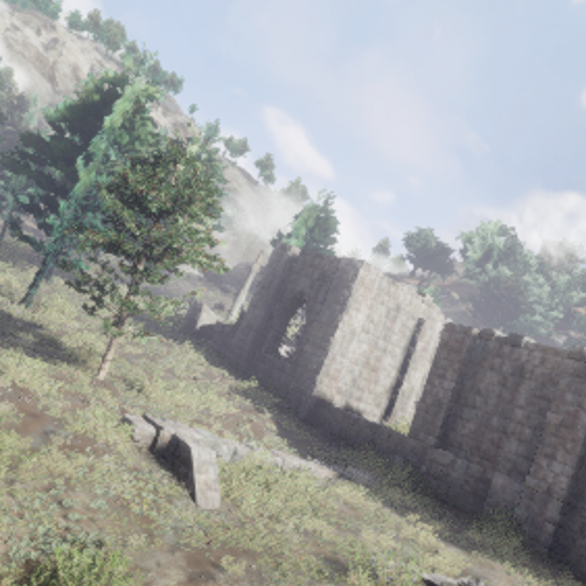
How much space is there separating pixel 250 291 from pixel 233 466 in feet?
166

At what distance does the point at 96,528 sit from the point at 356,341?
17475 mm

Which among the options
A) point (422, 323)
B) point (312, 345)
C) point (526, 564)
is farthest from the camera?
point (422, 323)

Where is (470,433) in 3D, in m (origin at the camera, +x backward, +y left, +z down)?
(-21.65, -5.96, 4.72)

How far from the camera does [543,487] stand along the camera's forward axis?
18.6 meters

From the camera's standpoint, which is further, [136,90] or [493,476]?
[136,90]

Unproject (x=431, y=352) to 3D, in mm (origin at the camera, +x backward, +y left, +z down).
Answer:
(-30898, -6599, 2881)

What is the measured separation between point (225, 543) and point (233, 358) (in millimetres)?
17547

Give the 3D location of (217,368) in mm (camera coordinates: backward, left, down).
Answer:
(-28116, 3077, 3266)

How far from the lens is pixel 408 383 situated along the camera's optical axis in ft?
99.0

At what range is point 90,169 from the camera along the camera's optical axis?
1069 inches

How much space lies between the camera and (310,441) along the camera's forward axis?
2343cm

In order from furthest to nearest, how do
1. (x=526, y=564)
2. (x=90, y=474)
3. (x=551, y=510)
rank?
(x=551, y=510) → (x=526, y=564) → (x=90, y=474)

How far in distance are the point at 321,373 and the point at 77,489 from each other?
1484 centimetres

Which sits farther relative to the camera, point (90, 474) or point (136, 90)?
point (136, 90)

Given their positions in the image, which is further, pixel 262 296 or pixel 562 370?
pixel 262 296

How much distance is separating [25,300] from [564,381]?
67.7 feet

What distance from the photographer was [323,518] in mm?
16151

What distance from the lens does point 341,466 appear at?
70.8 feet

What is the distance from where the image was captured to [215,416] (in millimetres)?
21482

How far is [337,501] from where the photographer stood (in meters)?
17.8

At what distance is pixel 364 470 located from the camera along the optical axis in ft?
70.1

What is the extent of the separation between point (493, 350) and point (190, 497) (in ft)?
38.9
